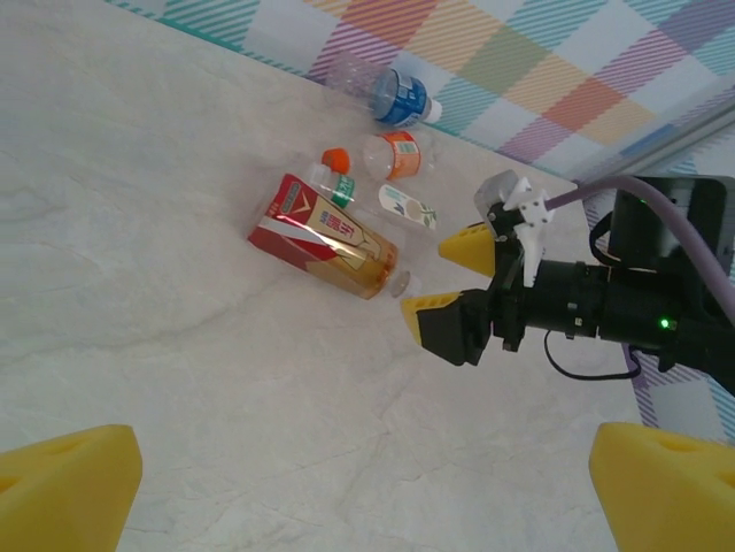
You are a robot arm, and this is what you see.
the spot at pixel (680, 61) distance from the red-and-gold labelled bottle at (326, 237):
570mm.
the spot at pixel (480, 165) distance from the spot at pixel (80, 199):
541mm.
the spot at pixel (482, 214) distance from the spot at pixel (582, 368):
434mm.
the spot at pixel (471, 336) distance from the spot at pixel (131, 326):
269mm.
